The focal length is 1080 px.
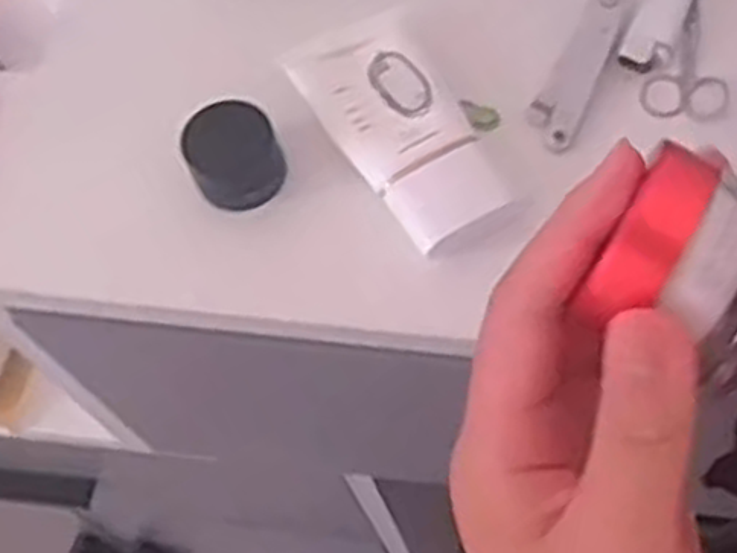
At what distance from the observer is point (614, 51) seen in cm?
41.9

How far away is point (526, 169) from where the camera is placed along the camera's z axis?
15.91 inches

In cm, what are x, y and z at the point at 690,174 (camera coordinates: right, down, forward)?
(7.5, -2.4, 24.0)

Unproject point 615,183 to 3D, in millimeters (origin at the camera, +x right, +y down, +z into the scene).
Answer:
(58, -22, 246)

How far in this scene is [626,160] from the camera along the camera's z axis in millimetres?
247

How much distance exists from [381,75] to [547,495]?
0.213 metres

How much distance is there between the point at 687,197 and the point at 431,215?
6.50 inches

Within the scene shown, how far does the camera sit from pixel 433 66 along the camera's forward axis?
1.394ft

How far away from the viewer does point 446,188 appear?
15.84 inches

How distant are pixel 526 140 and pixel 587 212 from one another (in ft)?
0.553

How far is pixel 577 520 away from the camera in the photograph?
24.3 cm

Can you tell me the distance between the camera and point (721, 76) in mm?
417

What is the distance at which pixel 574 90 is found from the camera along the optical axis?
41.6 centimetres

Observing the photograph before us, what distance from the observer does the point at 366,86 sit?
0.421 metres

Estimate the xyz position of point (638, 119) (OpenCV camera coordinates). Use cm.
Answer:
(10.7, -6.2, 41.4)
